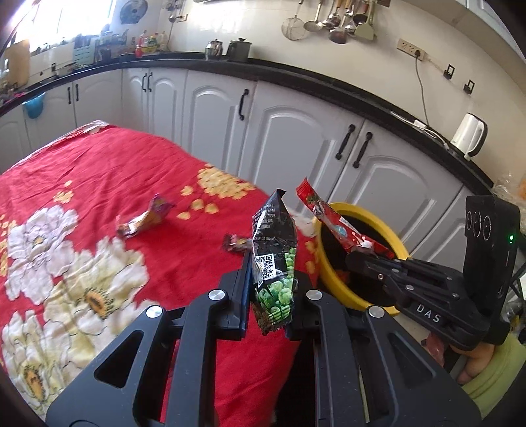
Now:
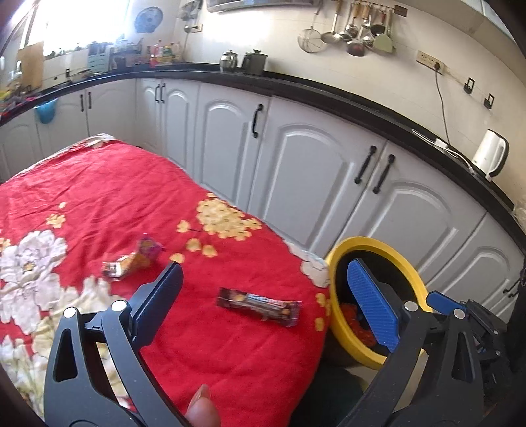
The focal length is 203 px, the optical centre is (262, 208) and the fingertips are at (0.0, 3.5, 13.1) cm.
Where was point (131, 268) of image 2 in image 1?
[143, 225]
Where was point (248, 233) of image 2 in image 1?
[244, 193]
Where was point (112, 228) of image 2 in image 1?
[121, 196]
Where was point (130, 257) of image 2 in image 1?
[143, 216]
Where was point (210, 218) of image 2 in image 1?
[210, 182]
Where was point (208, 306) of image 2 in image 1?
[215, 251]
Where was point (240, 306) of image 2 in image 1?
[242, 248]
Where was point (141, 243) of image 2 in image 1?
[154, 202]
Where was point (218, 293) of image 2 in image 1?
[222, 240]
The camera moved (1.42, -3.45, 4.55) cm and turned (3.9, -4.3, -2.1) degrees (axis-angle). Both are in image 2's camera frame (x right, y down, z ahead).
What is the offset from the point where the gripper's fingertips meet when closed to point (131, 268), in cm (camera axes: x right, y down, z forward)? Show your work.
In image 1: (143, 225)
Lens distortion: too large to triangulate
Depth: about 17.8 cm
Right of the camera: about -14.2 cm
Down from the camera: about 6.5 cm
Offset = (right, down, depth) - fingertips = (-14.2, 6.5, 17.8) - (0.0, 3.5, 13.1) = (-14.2, 3.0, 4.7) cm
If I closed now, would that point be between the fingertips? no
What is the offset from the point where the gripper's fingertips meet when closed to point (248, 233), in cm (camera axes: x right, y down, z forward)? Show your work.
In image 1: (244, 193)
Lens distortion: small
Without the rotation = (244, 193) rotated by (-3.9, 4.3, 2.1) degrees = (260, 207)
Disparity in y = 207 - 233 = -26 px
Pixels from centre = 207 - 208 = -1 px
Depth = (focal length * move down - pixels from centre * move ahead) / disparity = (203 * (-3.45) - (-1) * 4.55) / (-26) = (-700.35 - (-4.55)) / (-26) = -695.8 / (-26) = 26.8 cm
Right of the camera = (x - centre x) * depth / focal length = (248 - 262) * 26.8 / 203 = -1.8 cm
Down from the camera = (y - centre y) * depth / focal length = (233 - 208) * 26.8 / 203 = 3.3 cm
Offset = (right, down, depth) - fingertips = (-1.8, 3.3, 26.8) - (0.0, 3.5, 13.1) = (-1.8, -0.2, 13.7) cm
If I closed now, would that point be between the fingertips? no
